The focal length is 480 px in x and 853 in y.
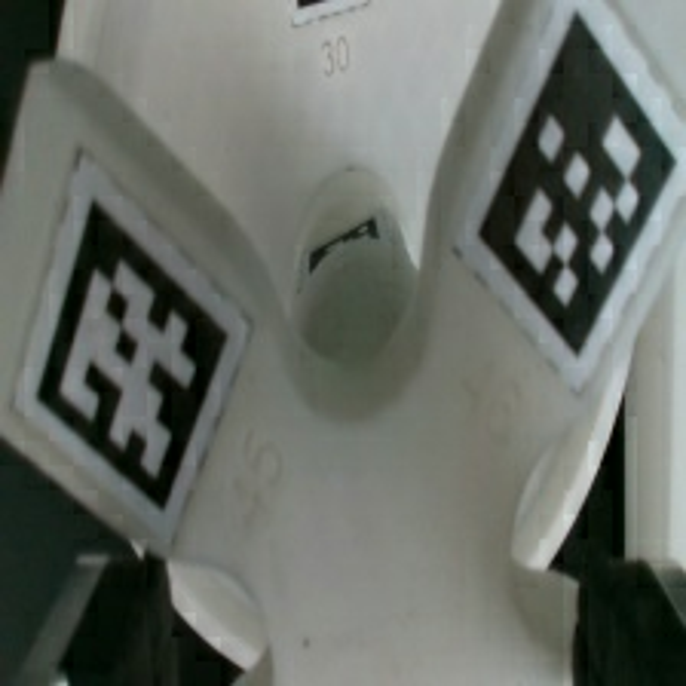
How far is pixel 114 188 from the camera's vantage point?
0.064 m

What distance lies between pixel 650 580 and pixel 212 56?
14.8cm

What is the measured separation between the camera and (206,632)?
0.204 m

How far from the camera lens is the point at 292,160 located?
0.563ft

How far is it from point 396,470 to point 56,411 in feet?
0.164

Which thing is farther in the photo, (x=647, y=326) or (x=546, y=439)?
(x=647, y=326)

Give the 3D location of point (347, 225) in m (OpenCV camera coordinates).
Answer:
(0.000, -0.022, 0.169)

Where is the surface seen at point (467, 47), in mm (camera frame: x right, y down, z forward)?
(41, -56, 165)

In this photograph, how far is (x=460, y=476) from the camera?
2.98 inches

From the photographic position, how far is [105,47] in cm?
16.0

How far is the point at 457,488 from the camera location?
76 mm

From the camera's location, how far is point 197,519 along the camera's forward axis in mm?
75

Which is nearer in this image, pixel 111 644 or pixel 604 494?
pixel 111 644

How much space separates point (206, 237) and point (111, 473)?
0.025 metres

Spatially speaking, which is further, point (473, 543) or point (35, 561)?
point (35, 561)

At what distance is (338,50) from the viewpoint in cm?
16.4

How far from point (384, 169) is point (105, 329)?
0.120 meters

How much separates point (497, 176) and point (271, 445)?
3.9 cm

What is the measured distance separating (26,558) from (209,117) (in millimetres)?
137

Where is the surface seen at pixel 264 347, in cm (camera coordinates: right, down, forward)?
(-1.2, 0.1, 7.0)

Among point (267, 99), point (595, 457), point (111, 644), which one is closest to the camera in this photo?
point (111, 644)

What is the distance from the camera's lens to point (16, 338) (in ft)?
0.221

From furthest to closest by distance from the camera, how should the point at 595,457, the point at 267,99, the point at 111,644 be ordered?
1. the point at 595,457
2. the point at 267,99
3. the point at 111,644
